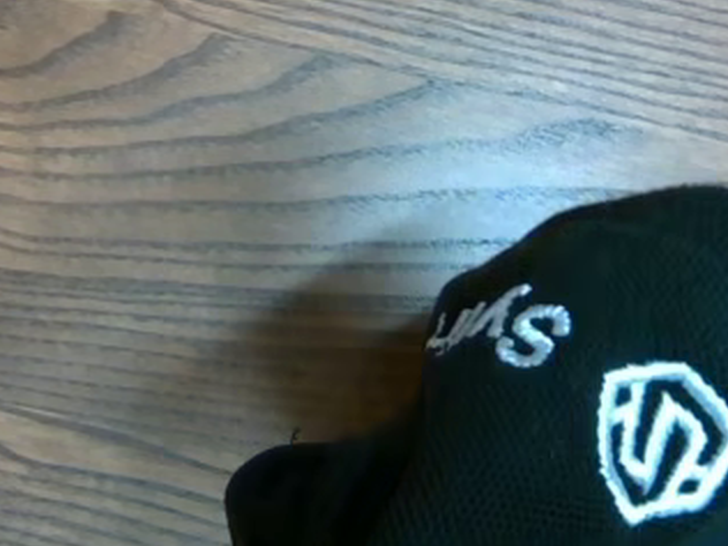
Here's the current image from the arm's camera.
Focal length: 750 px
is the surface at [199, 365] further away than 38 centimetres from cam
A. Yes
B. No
B
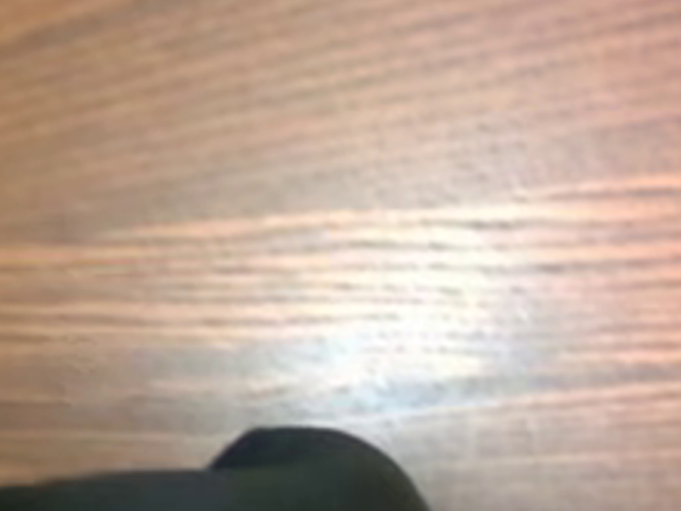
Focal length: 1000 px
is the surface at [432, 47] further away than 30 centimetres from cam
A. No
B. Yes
B
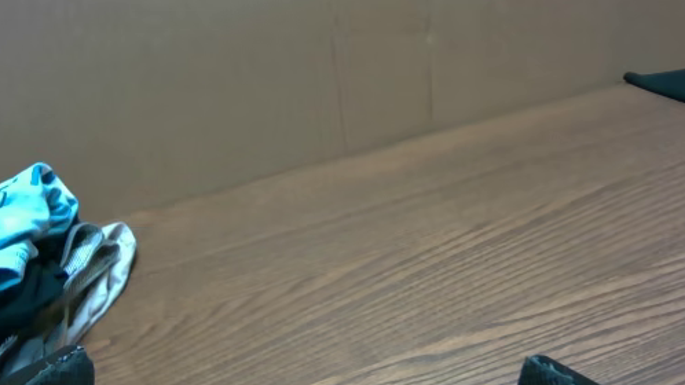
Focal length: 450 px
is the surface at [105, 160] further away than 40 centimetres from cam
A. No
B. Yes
B
